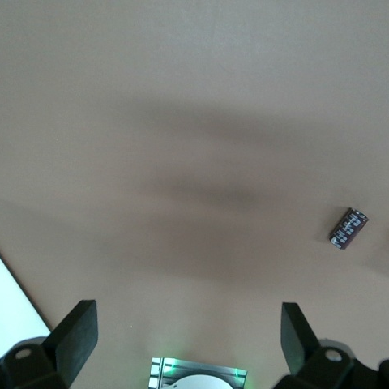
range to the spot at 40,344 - 13 centimetres
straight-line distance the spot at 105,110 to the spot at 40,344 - 38 centimetres
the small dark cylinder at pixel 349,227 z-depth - 46 centimetres
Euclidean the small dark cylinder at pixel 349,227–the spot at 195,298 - 29 centimetres
